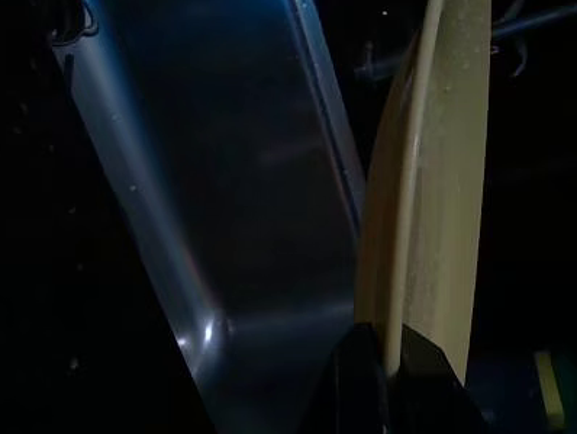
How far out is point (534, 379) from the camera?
600mm

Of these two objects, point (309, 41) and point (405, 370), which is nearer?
point (405, 370)

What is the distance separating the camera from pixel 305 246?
1.793ft

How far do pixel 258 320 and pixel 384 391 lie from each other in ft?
1.603

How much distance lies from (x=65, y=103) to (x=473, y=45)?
135 millimetres

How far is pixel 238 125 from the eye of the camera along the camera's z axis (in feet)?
1.753

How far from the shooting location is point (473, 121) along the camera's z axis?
0.742 ft

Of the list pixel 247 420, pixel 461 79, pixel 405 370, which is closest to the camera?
pixel 405 370

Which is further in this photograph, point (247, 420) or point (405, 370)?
point (247, 420)

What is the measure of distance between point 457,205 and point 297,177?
314 millimetres

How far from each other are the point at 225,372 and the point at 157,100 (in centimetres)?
25.7

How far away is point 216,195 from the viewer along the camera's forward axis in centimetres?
56.0

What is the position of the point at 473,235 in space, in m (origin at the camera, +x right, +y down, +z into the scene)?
(0.080, 0.008, 0.248)

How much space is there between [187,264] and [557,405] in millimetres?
406

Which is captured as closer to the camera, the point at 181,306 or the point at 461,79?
the point at 461,79

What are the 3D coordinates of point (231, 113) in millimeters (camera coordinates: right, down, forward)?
(-50, -91, 533)

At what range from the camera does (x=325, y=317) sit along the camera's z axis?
53.9 centimetres

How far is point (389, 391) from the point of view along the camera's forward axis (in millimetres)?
84

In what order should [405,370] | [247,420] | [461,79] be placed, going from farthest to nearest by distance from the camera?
[247,420], [461,79], [405,370]

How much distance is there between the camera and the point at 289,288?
1.830 ft

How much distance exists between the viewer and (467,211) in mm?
237

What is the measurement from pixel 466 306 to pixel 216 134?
347 millimetres

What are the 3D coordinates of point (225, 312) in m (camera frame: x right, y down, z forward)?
(-0.062, 0.094, 0.579)
